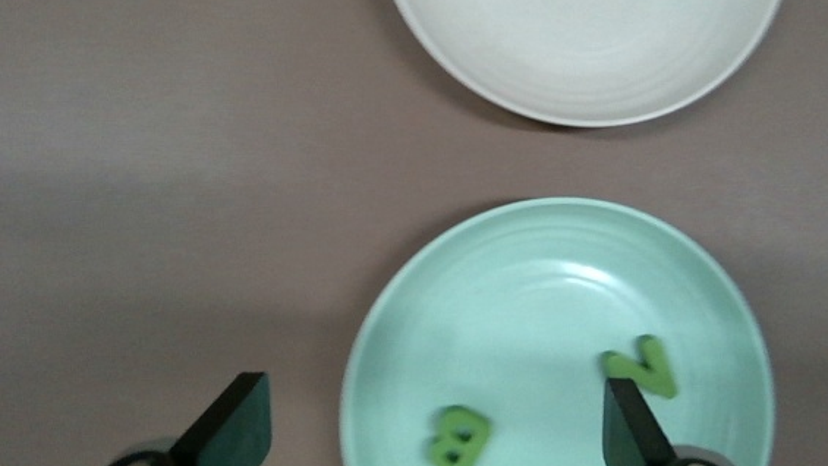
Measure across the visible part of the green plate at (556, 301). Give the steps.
True size ≈ 19.2 cm
Edges: (348, 366), (770, 366)
Apparent size = 770 - 348 = 422 px
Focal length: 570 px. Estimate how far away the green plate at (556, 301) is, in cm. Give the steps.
Distance from the camera = focal length × true size / apparent size = 570 × 19.2 / 422 = 25.9 cm
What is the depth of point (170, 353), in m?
0.270
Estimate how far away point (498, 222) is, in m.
0.259
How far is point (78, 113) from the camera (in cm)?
27.1
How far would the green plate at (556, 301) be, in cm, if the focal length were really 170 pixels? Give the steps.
Distance from the camera = focal length × true size / apparent size = 170 × 19.2 / 422 = 7.7 cm
